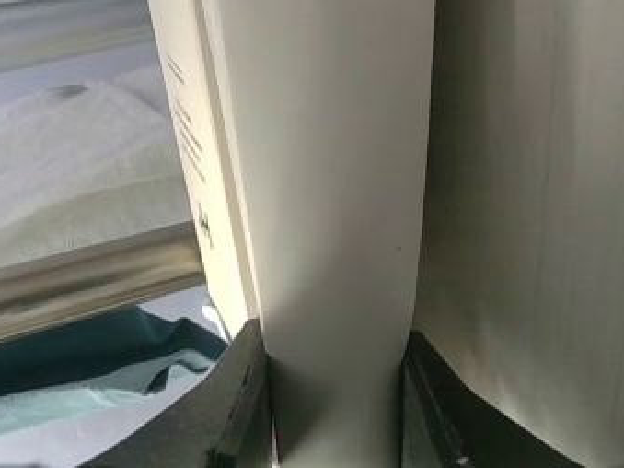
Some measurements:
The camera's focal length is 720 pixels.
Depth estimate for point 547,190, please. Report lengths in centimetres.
Approximately 11cm.
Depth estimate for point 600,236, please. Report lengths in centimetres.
Approximately 10cm.
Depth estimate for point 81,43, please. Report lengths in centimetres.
Approximately 42cm.
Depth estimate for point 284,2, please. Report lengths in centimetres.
Approximately 9cm.
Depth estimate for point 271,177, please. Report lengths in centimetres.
Approximately 11cm.
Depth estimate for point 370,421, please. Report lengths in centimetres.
Approximately 13cm.
